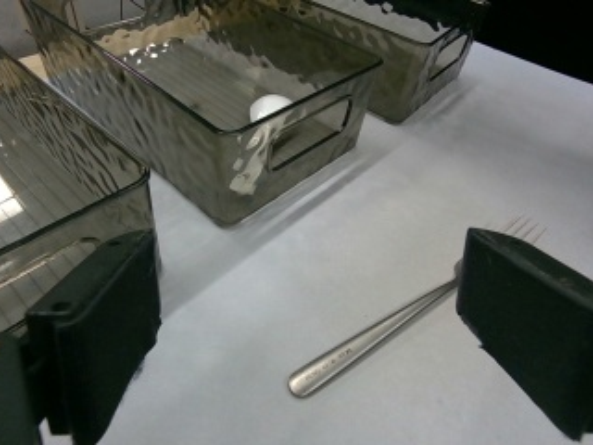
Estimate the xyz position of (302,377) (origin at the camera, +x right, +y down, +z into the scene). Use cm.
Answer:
(0.3, 7.9, 20.5)

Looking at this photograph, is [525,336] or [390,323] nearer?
[525,336]

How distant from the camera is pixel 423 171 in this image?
1.101ft

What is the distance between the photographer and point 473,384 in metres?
0.215

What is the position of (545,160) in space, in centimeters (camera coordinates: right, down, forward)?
(22.3, -5.6, 36.9)

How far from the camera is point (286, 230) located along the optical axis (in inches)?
10.71

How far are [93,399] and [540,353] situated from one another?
0.080 metres

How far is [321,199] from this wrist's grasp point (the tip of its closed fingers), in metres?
0.186

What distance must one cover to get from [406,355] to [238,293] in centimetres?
10.0

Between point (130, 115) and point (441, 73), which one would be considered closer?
point (130, 115)

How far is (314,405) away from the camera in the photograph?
0.644ft

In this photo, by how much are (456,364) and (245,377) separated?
11.4cm

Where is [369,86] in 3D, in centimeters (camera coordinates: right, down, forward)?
(5.3, -9.9, 29.6)

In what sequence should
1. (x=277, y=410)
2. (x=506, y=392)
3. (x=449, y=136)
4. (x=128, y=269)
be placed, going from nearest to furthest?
(x=128, y=269)
(x=277, y=410)
(x=506, y=392)
(x=449, y=136)

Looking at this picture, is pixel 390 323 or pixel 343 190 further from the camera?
pixel 343 190

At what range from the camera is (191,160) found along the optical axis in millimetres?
246

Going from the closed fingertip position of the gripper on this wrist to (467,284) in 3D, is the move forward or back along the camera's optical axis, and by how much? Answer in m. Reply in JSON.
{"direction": "back", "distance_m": 0.019}

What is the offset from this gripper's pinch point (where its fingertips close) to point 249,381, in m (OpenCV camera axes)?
(-0.028, 0.072, 0.086)

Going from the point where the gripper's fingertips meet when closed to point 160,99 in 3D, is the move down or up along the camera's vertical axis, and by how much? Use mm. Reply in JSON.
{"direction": "up", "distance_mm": 80}

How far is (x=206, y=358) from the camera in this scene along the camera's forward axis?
20.5cm

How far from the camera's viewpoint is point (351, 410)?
197 millimetres

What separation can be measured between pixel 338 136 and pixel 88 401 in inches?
10.55

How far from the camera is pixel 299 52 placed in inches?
13.42

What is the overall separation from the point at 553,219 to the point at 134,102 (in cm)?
31.7

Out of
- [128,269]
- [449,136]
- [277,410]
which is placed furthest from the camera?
[449,136]

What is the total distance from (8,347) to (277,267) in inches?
7.66

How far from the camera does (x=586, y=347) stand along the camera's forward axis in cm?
6.7
